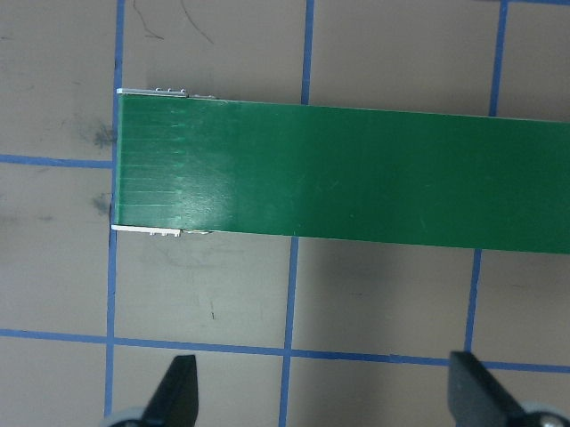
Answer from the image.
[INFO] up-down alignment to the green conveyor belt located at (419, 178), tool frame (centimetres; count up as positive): +6.6
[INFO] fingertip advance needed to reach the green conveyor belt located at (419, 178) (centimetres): 31.3
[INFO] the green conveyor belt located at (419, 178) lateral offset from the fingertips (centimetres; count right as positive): +13.6
